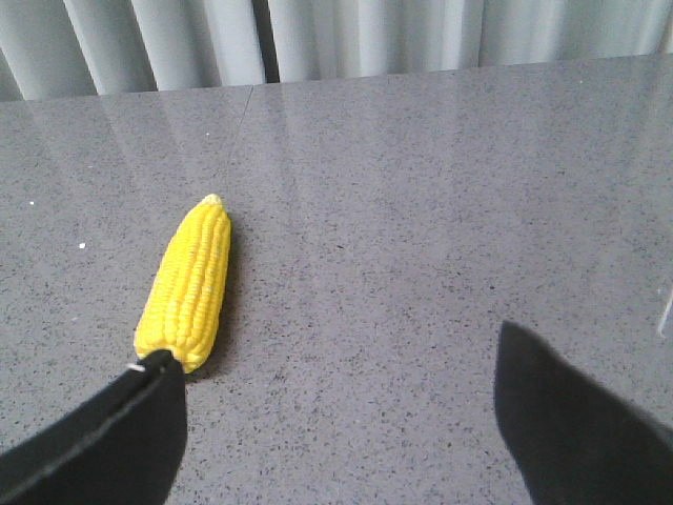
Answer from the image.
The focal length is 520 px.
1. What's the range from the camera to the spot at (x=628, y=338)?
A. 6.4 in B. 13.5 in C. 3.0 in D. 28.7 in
B
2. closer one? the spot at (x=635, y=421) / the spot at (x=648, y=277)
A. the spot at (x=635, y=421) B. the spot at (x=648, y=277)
A
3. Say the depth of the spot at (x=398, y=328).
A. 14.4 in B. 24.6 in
A
